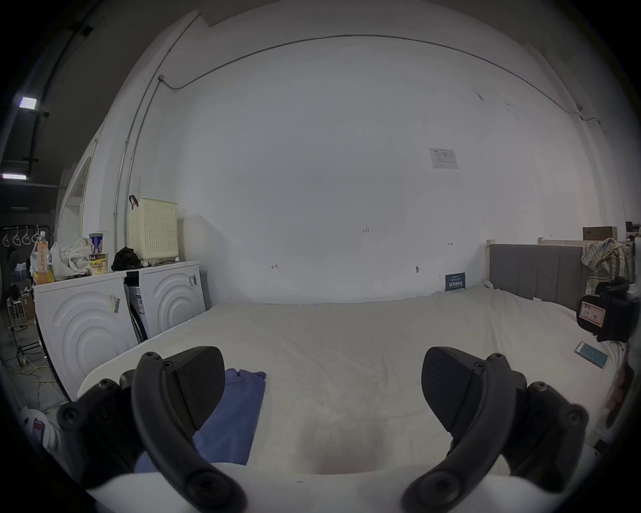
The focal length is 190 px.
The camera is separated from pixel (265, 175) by 130.0 cm.
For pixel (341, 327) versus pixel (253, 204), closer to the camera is pixel (341, 327).
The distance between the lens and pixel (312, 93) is 120.3 cm.
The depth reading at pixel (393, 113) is 113.2 cm.
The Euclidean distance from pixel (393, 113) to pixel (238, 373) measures 180.1 cm.
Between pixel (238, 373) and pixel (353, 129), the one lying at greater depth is pixel (353, 129).
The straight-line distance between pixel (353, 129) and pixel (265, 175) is 74.0 cm.
